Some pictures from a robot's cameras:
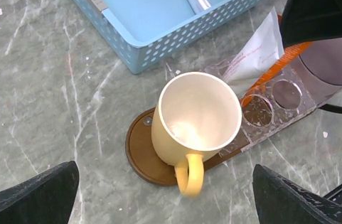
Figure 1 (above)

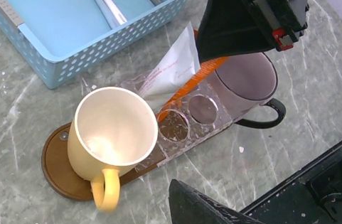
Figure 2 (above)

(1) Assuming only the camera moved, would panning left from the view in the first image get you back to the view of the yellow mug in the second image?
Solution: no
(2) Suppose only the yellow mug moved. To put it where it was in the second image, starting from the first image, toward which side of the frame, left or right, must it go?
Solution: left
